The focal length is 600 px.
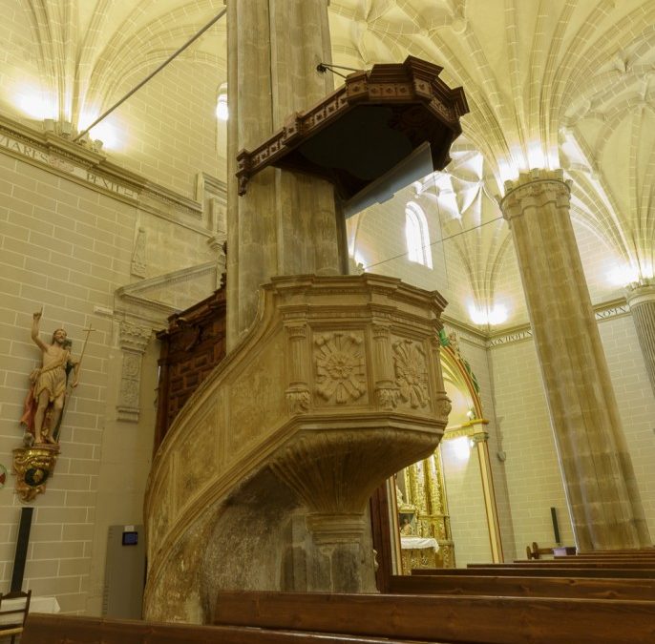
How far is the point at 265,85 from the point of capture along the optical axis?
218 inches

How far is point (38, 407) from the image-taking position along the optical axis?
6.97 meters

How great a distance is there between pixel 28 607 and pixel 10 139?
5.75 meters

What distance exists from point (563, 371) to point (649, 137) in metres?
8.22

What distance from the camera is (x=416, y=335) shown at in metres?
3.68

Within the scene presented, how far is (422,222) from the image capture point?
14.9 metres

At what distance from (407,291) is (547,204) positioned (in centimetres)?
826

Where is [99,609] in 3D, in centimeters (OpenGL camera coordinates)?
(-272, -343, -712)

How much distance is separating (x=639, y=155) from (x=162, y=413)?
13.1 meters

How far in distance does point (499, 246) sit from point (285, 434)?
15689 millimetres

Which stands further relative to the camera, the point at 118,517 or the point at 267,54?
the point at 118,517

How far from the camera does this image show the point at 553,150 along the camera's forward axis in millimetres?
11258

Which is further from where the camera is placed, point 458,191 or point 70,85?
point 458,191

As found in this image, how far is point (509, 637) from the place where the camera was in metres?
1.90

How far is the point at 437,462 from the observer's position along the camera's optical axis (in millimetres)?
15406

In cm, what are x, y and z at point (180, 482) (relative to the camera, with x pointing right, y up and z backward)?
(-98, -107, -399)

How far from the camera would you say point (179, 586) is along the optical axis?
149 inches

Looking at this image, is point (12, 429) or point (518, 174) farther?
point (518, 174)

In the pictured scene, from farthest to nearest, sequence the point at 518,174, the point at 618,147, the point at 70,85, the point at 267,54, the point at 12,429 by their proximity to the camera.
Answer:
1. the point at 618,147
2. the point at 518,174
3. the point at 70,85
4. the point at 12,429
5. the point at 267,54

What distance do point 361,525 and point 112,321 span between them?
18.8 ft

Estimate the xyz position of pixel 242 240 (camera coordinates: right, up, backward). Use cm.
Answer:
(-69, 66, -487)

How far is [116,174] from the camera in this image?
29.4 ft

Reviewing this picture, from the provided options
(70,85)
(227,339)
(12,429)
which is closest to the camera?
(227,339)
